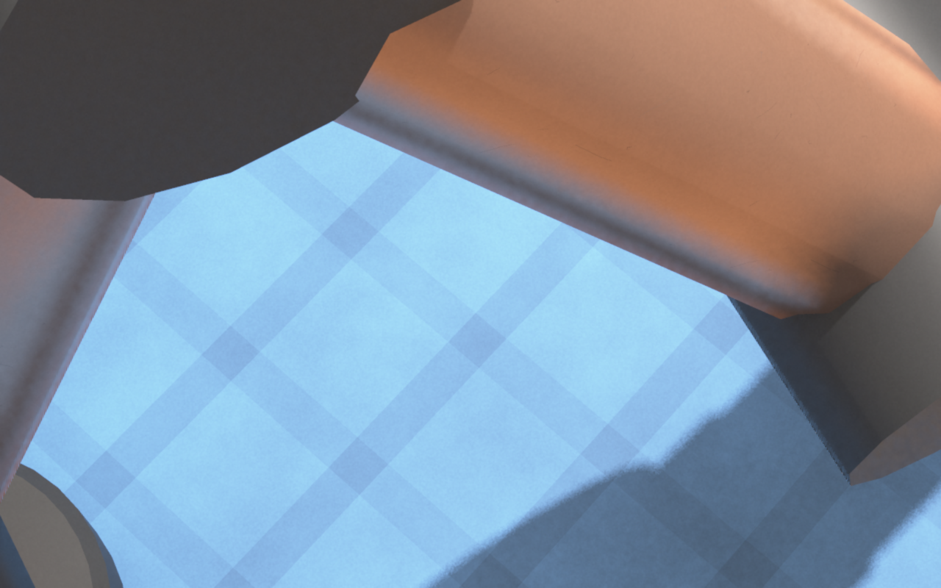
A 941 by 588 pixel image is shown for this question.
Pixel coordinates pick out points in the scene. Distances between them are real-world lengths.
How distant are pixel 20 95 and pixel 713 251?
0.465 ft

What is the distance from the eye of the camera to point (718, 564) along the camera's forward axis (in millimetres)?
550

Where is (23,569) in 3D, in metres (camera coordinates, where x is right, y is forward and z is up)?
(-0.102, 0.433, -0.063)

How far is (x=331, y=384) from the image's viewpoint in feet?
1.870

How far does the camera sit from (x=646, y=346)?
22.60 inches

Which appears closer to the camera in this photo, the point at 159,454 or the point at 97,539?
the point at 97,539

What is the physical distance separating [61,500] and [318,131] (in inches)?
5.82

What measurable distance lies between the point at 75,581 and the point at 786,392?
215 mm

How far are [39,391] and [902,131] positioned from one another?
162 mm

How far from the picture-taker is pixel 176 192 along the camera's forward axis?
59.2 cm

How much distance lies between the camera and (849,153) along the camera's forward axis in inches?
12.86

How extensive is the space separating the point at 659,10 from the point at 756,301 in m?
0.086

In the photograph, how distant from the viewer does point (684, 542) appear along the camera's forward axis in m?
0.553

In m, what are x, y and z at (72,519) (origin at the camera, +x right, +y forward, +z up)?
(-0.110, 0.521, -0.062)

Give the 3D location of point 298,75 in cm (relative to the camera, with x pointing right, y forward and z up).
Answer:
(-2.4, 25.9, 3.0)

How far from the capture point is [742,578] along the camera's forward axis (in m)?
0.549

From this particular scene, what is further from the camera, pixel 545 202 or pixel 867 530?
pixel 867 530

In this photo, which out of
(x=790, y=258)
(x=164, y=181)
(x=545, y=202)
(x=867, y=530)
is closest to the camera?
(x=164, y=181)

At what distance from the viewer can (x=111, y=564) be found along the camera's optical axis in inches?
21.09

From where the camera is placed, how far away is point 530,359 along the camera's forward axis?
57.3 cm

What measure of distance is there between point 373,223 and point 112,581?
13.9cm

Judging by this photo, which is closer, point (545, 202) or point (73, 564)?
point (545, 202)

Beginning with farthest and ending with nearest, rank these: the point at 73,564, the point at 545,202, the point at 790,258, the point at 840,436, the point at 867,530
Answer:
1. the point at 867,530
2. the point at 73,564
3. the point at 840,436
4. the point at 790,258
5. the point at 545,202
